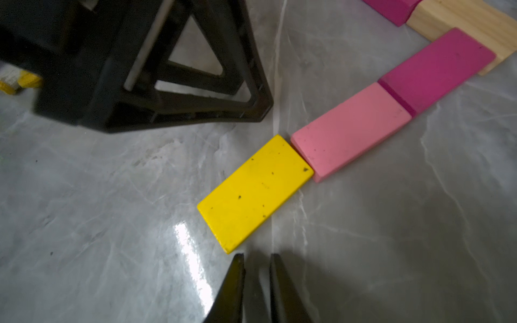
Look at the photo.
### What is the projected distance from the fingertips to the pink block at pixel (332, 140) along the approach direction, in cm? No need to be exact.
3 cm

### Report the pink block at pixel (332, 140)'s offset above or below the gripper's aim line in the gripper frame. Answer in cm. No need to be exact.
5 cm up

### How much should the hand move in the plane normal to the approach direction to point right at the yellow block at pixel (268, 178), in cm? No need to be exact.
1 cm right, then 4 cm up

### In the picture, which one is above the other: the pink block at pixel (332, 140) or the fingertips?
The pink block at pixel (332, 140)

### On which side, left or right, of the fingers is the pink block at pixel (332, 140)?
Right

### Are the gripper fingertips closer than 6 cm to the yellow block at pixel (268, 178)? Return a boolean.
True

